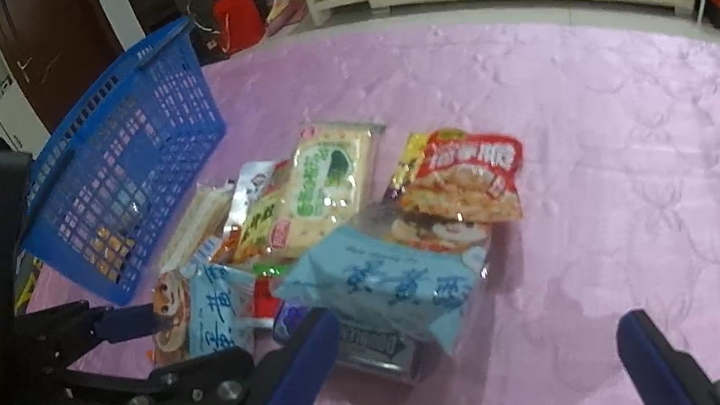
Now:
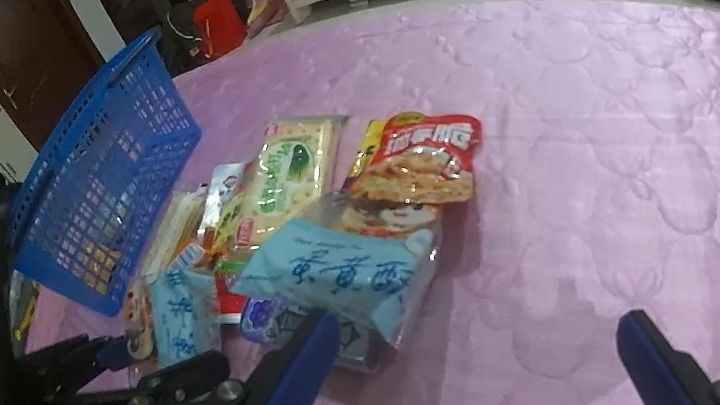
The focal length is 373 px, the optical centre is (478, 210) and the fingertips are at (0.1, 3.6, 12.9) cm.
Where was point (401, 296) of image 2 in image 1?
[462, 311]
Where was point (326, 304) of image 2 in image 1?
[376, 315]
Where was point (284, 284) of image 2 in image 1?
[335, 292]
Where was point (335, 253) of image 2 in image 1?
[391, 265]
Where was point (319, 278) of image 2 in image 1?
[376, 289]
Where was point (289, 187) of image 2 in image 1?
[328, 192]
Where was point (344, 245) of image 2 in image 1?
[399, 257]
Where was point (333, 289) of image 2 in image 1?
[390, 300]
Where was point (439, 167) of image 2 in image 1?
[484, 186]
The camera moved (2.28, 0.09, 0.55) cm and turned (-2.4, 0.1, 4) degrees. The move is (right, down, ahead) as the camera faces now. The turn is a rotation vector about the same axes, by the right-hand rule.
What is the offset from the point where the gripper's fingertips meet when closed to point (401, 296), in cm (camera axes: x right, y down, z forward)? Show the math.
Match in image 1: (462, 311)
Lens distortion: small
With the camera's turn undone = (462, 311) rotated by (2.4, -0.1, -4) degrees = (468, 295)
Parallax in x = 468 - 401 = 67 px
Pixels from centre = 468 - 478 = -10 px
Depth = (focal length * move right - pixels from centre * move ahead) / parallax = (373 * 2.28 - (-10) * 0.55) / 67 = (850.44 - (-5.5)) / 67 = 855.94 / 67 = 12.8 cm
Right of the camera ~ -2.7 cm
Down from the camera ~ 3.1 cm
Offset = (right, down, depth) - fingertips = (-2.7, 3.1, 12.8) - (0.1, 3.6, 12.9) = (-2.8, -0.5, -0.1) cm
Is that point where the fingertips would close? maybe
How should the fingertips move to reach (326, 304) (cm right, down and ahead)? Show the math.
Match in image 1: (376, 315)
Lens distortion: too large to triangulate
Depth by eye ~ 13.2 cm
Right of the camera ~ -5.8 cm
Down from the camera ~ 3.7 cm
Offset = (right, down, depth) - fingertips = (-5.8, 3.7, 13.2) - (0.1, 3.6, 12.9) = (-5.9, 0.1, 0.3) cm
Is that point where the fingertips would close? no
